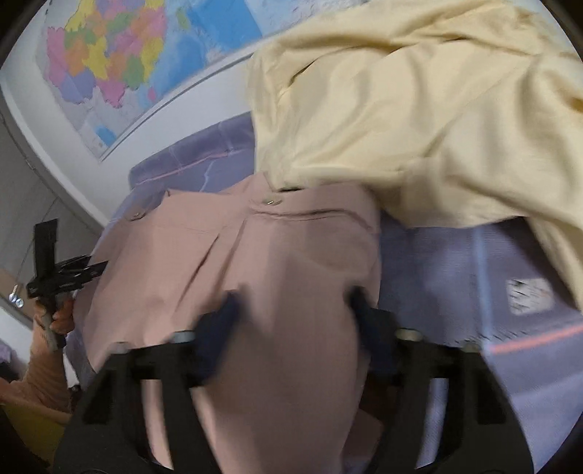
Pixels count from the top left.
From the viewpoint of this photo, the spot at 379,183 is 15.4 cm away.
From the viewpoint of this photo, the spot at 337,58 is 14.7 cm away.
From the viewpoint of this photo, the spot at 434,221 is 12.1 cm away.
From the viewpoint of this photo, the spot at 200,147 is 39.8 cm away.
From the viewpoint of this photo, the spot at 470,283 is 11.0 cm away.
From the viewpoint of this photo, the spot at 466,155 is 7.6 cm away.
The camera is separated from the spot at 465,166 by 7.8 cm.
